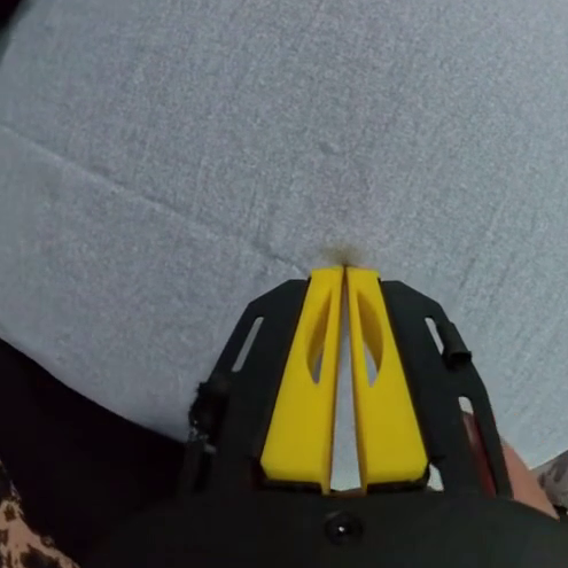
(1) Can you tell me which is farther away, the surface at (475, 100) or the surface at (109, 135)?
Solution: the surface at (109, 135)
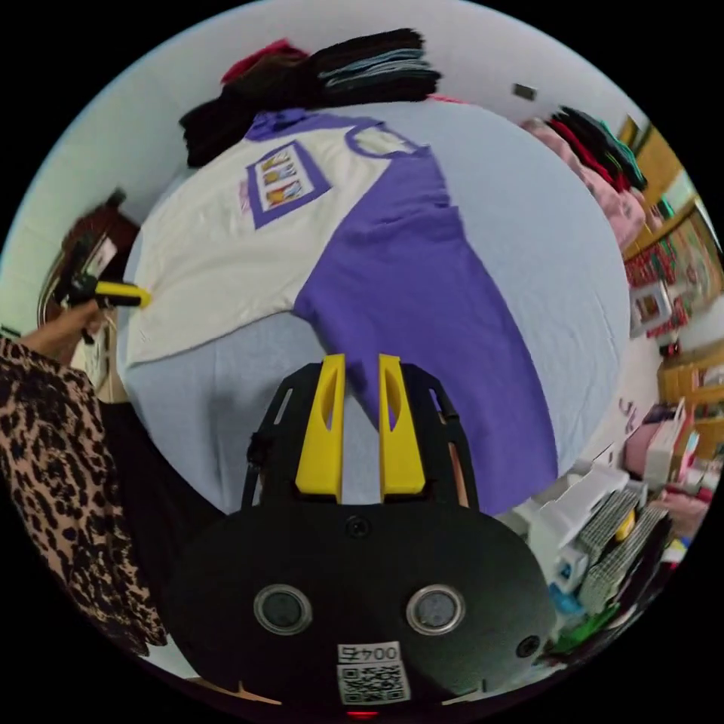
(2) Can you tell me which is farther away, the surface at (478, 373) or the surface at (190, 385)?
Solution: the surface at (190, 385)
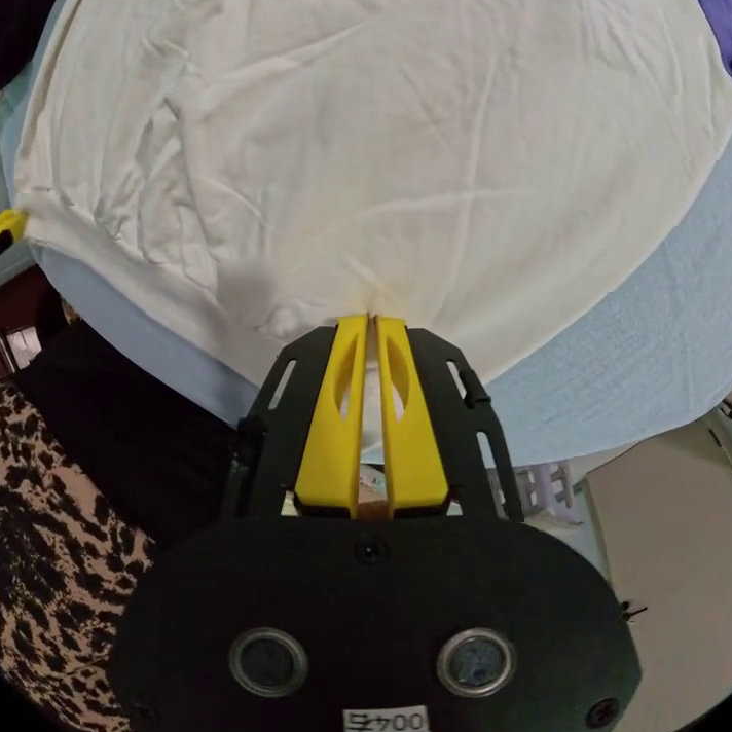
(3) Can you tell me which is farther away, the surface at (460, 262) or the surface at (226, 352)?
Solution: the surface at (226, 352)
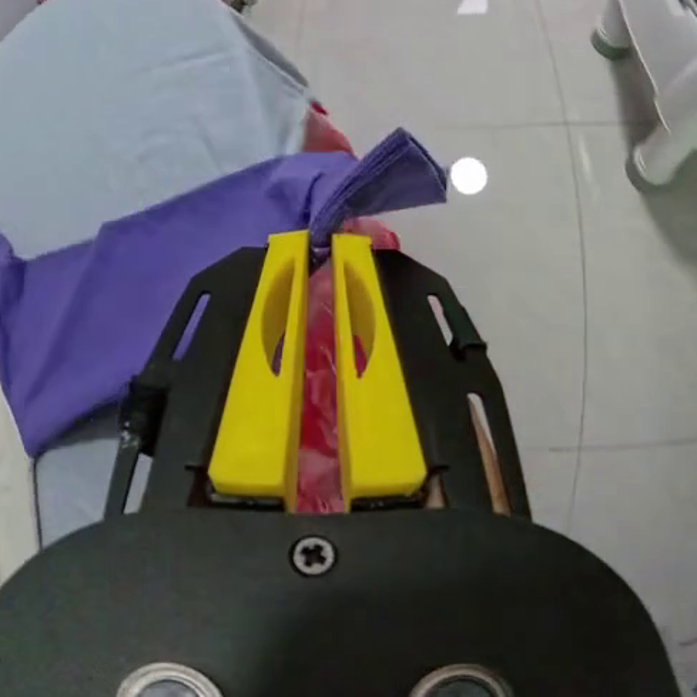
(4) Can you tell me which is farther away, the surface at (359, 80) or the surface at (368, 404)?
Solution: the surface at (359, 80)
